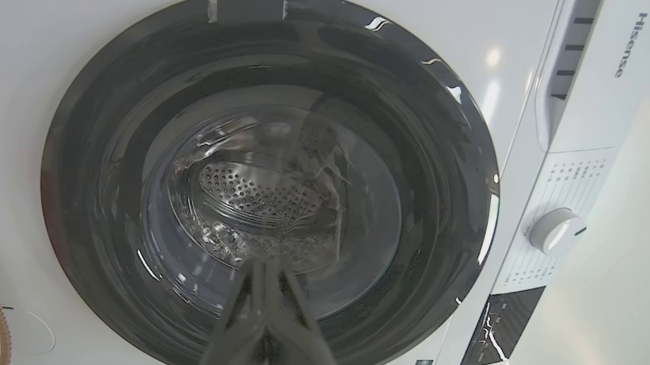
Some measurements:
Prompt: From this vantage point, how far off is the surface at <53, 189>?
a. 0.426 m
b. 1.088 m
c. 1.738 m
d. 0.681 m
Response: a. 0.426 m

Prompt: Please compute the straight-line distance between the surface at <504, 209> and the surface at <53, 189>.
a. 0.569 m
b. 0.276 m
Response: a. 0.569 m

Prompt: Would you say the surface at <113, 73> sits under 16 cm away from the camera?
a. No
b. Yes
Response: a. No

